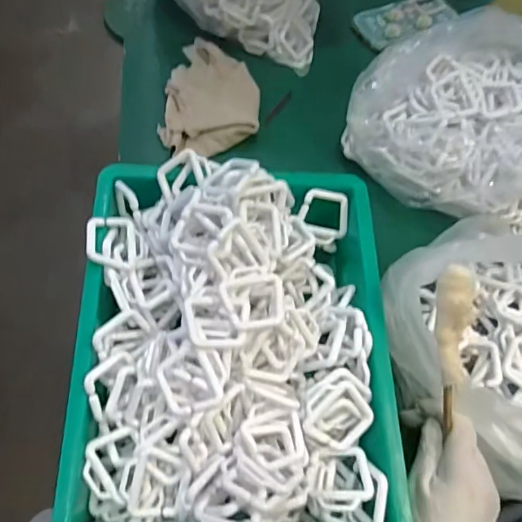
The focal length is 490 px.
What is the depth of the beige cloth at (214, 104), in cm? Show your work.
Opposite edges: (205, 40), (205, 156)
Actual size ~ 15.3 cm
Size in pixels = 156 - 40 = 116 px
Distance = focal length * actual size / size in pixels = 490 * 15.3 / 116 = 64.6 cm
